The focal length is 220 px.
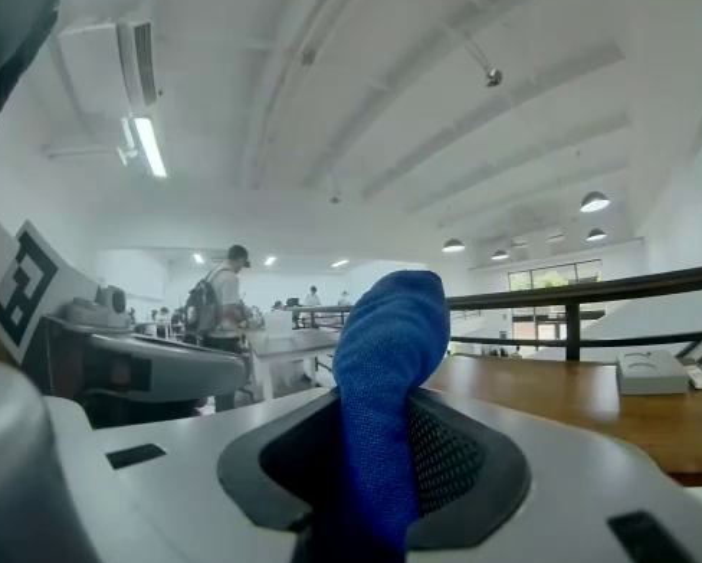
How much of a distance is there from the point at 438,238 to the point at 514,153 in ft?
9.522

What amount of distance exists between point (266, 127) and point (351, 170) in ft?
5.540

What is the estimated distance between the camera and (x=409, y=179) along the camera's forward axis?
3.958 meters

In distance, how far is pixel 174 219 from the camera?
10.139 ft

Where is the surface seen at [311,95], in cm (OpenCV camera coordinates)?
(-52.9, -223.2, 216.7)

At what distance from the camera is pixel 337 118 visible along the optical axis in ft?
8.538

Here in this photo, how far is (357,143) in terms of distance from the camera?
10.007ft

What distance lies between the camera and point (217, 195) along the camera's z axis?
3.404 m

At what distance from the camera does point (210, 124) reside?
7.259 feet

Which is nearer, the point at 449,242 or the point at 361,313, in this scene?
the point at 361,313

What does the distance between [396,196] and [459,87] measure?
266.2cm

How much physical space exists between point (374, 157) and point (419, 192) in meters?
1.467

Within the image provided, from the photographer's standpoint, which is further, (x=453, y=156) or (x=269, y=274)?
(x=269, y=274)

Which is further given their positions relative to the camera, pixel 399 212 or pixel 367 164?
pixel 399 212

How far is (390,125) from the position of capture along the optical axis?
2.726 metres

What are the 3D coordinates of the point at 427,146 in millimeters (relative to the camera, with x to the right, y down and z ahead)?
(1224, -2240, 3105)

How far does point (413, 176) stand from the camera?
152.19 inches
